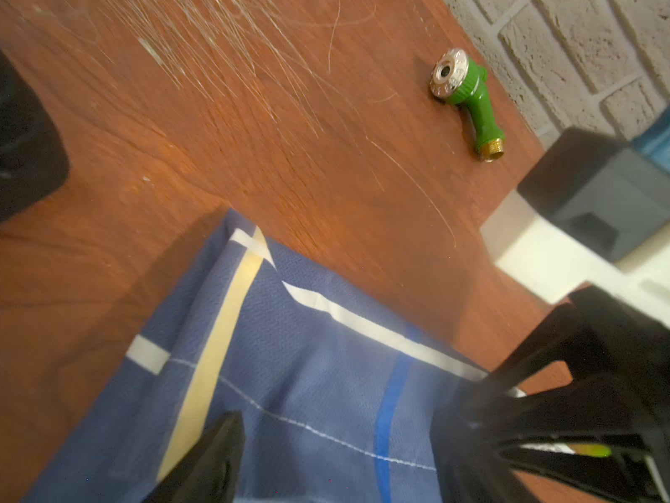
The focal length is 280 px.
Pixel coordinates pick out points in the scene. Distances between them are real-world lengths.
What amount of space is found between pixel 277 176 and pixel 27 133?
0.107m

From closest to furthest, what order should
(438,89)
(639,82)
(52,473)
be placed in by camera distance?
(52,473)
(438,89)
(639,82)

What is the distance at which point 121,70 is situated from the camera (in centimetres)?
15.5

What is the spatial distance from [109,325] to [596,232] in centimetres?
19.3

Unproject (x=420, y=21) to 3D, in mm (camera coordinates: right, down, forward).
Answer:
(95, -238, 309)

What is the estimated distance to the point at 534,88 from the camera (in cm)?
39.4

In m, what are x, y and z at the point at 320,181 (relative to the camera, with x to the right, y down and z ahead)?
(-0.010, -0.045, 0.193)

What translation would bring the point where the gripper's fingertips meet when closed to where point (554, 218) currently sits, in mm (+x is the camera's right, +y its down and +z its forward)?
(71, -61, -3)

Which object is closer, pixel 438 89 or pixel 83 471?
pixel 83 471

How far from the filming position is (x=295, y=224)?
17.6 cm

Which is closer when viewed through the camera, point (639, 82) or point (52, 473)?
point (52, 473)

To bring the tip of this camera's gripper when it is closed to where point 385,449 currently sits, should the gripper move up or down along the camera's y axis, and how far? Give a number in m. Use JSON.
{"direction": "down", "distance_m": 0.055}

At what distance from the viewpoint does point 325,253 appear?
0.180 metres

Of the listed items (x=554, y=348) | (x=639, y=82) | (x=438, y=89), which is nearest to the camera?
(x=554, y=348)

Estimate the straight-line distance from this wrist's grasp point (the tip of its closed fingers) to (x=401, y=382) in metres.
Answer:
0.090

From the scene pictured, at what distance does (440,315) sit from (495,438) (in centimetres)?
7.9

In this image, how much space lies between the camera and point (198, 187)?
0.157 meters

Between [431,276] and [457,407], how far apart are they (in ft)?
0.280

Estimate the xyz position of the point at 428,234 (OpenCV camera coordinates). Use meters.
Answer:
(0.076, -0.013, 0.227)

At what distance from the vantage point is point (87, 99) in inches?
5.66

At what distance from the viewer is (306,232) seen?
178 mm

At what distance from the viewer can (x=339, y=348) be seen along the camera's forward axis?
16.0cm

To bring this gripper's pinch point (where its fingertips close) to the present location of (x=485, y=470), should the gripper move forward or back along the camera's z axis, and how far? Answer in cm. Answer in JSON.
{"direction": "back", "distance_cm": 3.1}

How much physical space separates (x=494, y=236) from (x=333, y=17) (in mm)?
233

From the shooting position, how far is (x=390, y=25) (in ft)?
0.914

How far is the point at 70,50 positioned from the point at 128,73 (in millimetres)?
24
